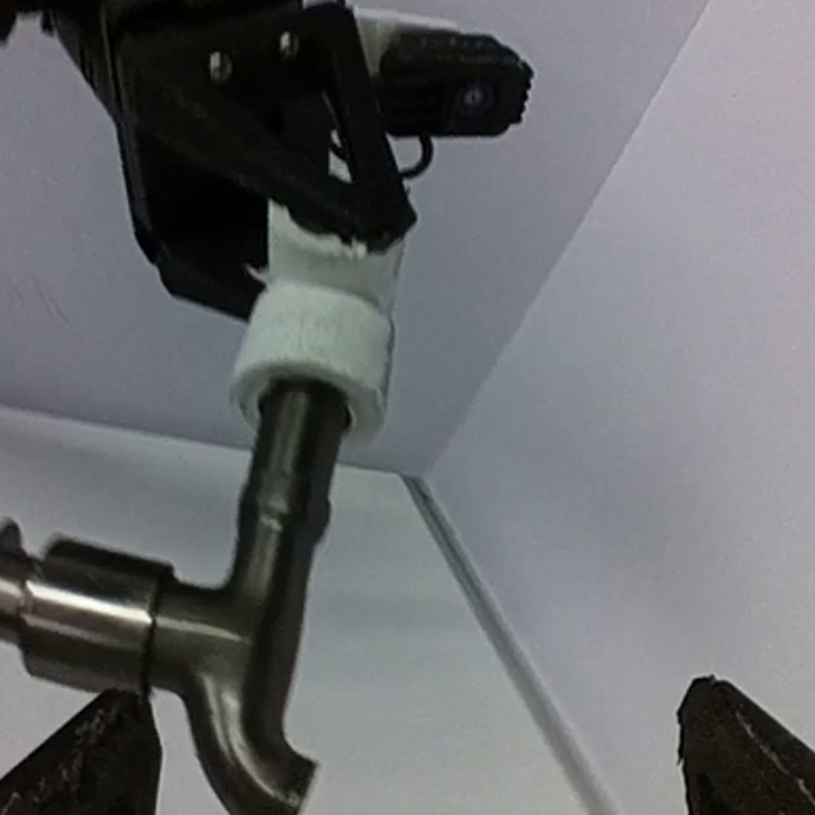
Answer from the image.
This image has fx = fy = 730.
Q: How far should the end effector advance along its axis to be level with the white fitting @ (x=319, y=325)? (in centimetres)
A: 9.0 centimeters
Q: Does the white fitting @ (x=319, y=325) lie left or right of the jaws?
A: left
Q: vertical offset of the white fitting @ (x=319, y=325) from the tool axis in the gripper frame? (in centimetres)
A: up 2.3 centimeters
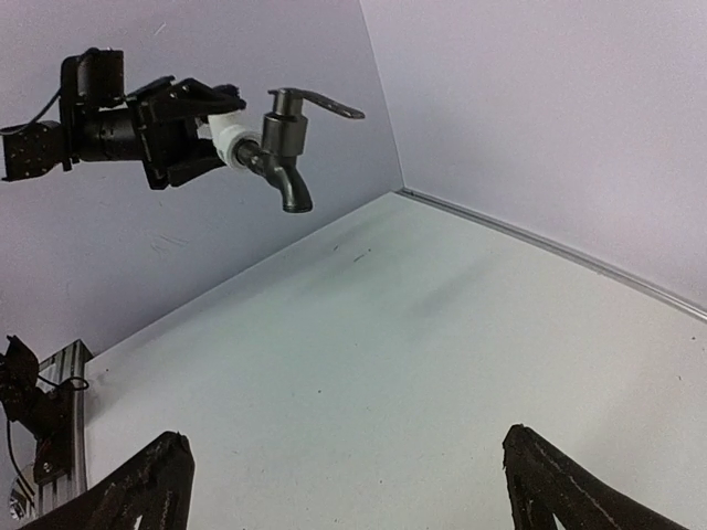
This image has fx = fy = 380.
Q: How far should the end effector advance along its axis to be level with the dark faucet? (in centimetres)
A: 20.7 centimeters
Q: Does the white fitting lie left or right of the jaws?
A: left
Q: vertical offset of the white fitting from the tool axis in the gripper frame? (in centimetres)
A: up 5.7 centimeters
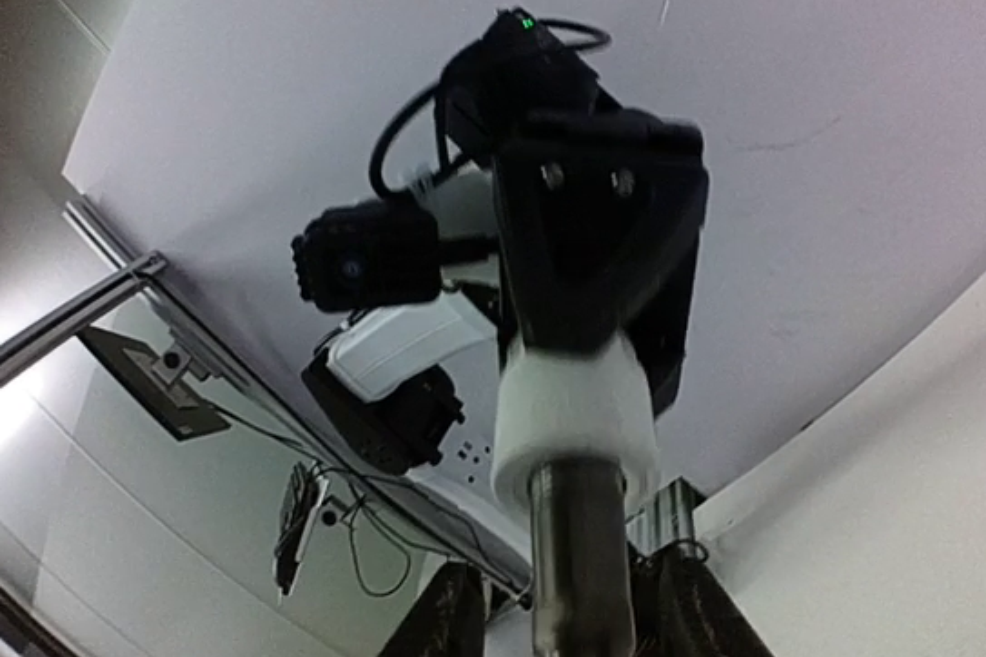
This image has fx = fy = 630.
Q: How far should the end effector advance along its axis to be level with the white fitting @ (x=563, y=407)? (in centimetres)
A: 4.3 centimeters
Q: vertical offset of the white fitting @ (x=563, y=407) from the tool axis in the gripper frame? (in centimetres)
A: up 0.4 centimeters
